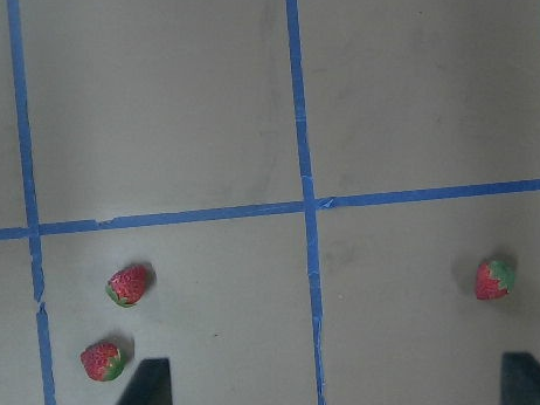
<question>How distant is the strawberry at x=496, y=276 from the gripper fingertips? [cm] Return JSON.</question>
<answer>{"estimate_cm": 35.1}</answer>
